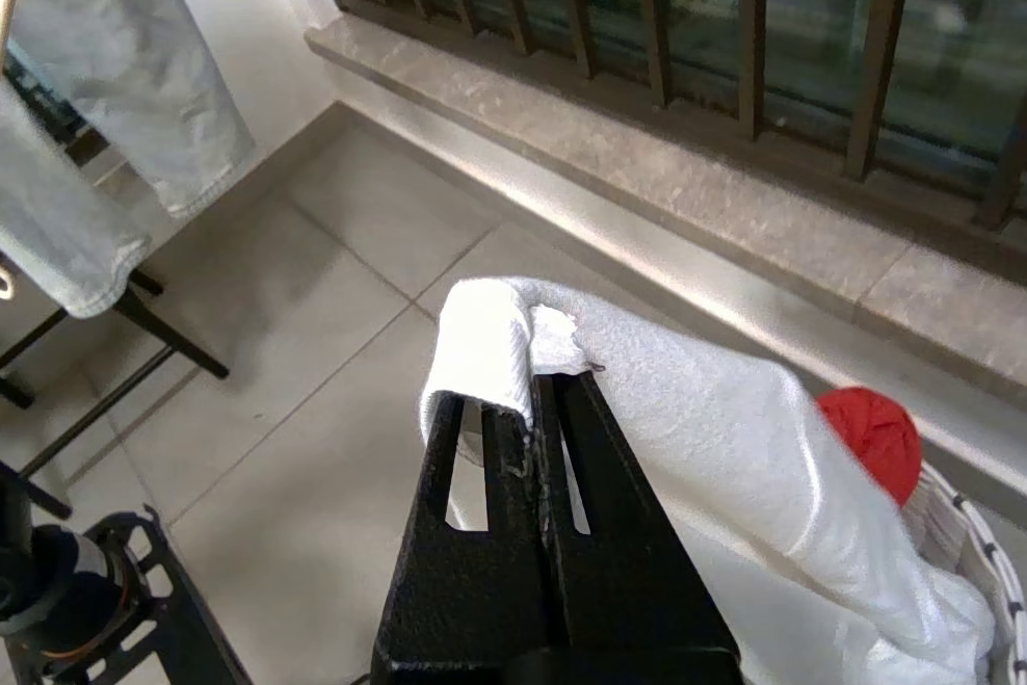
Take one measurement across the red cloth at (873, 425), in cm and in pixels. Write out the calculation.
Actual size ~ 8.6 cm
Opposite edges: (844, 388), (917, 480)
Apparent size = sqrt((917 - 844)**2 + (480 - 388)**2) = 117 px
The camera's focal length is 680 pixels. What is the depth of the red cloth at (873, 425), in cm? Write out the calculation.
Depth = focal length * actual size / apparent size = 680 * 8.6 / 117 = 50.0 cm
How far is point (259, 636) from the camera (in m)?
1.034
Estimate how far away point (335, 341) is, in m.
1.295
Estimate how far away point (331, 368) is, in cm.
126.2
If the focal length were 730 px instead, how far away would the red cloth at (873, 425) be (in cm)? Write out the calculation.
Depth = focal length * actual size / apparent size = 730 * 8.6 / 117 = 53.7 cm
